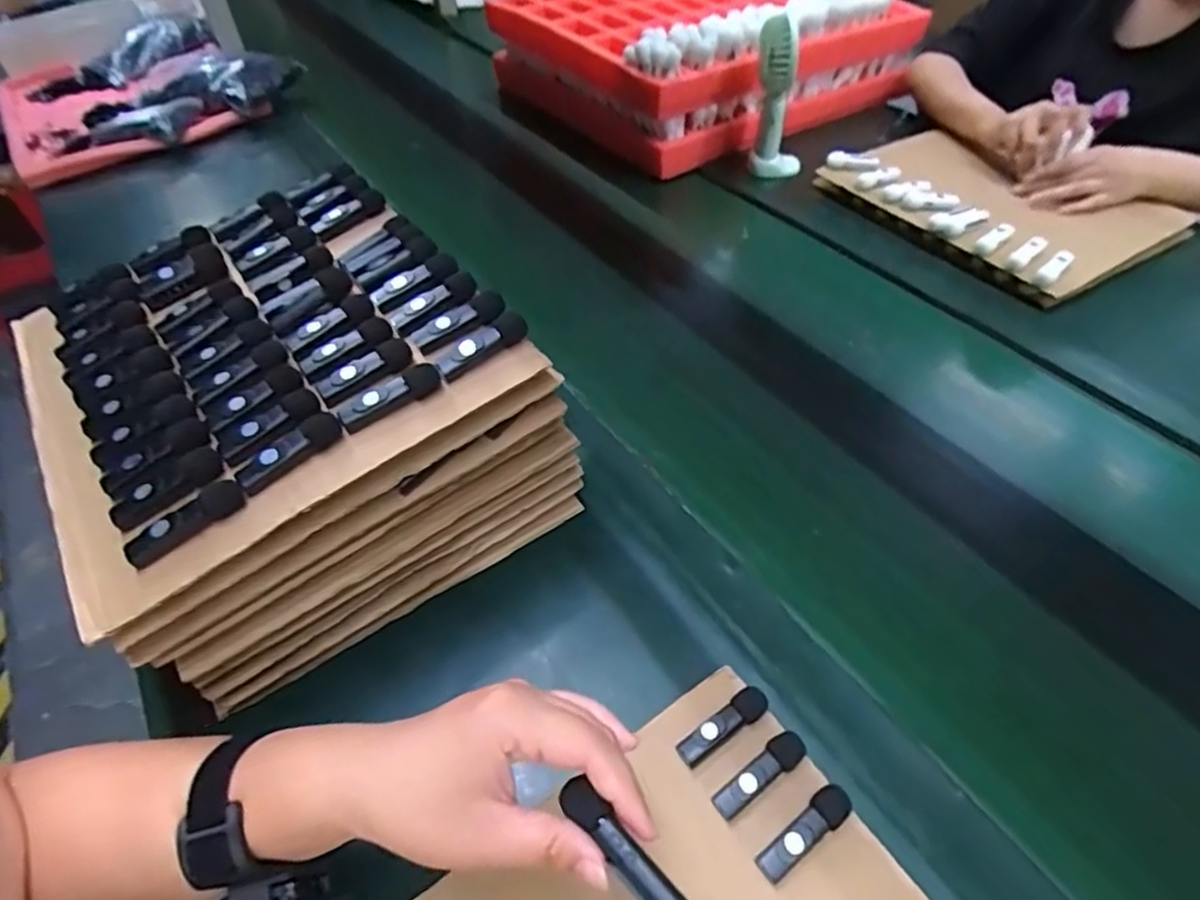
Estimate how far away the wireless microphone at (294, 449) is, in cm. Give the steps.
Edges: (237, 483), (336, 419)
Physical span parallel to the image plane ≈ 7.0 cm
Span in pixels = sqrt((336 - 237)^2 + (483 - 419)^2) = 118 px
Focal length ≈ 670 px
Distance = focal length * physical span / span in pixels = 670 * 7.0 / 118 = 39.7 cm
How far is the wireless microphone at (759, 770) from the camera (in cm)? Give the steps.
Edges: (715, 808), (800, 738)
Physical span parallel to the image plane ≈ 6.6 cm
Span in pixels = sqrt((800 - 715)^2 + (808 - 738)^2) = 110 px
Distance = focal length * physical span / span in pixels = 670 * 6.6 / 110 = 40.2 cm
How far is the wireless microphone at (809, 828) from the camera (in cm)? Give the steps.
Edges: (762, 874), (845, 792)
Physical span parallel to the image plane ≈ 6.6 cm
Span in pixels = sqrt((845 - 762)^2 + (874 - 792)^2) = 117 px
Distance = focal length * physical span / span in pixels = 670 * 6.6 / 117 = 37.8 cm
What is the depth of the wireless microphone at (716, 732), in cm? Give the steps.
Edges: (683, 761), (763, 693)
Physical span parallel to the image plane ≈ 6.7 cm
Span in pixels = sqrt((763 - 683)^2 + (761 - 693)^2) = 105 px
Distance = focal length * physical span / span in pixels = 670 * 6.7 / 105 = 42.8 cm
